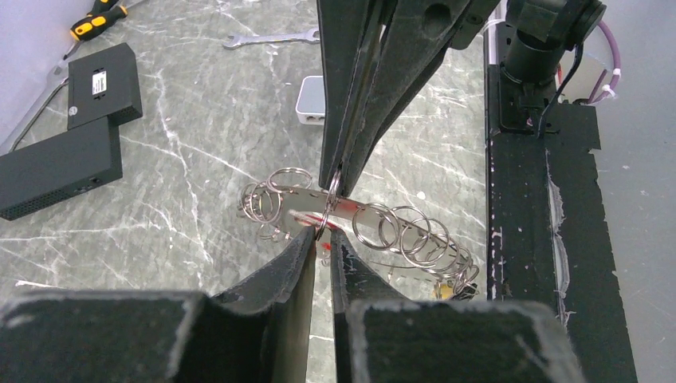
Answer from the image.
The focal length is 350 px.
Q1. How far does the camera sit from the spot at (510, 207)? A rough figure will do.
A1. 382 mm.

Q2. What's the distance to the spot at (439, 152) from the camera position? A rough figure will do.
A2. 428 mm.

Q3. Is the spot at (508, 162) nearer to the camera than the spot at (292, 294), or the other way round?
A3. The spot at (292, 294).

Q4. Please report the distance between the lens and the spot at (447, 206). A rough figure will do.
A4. 394 mm.

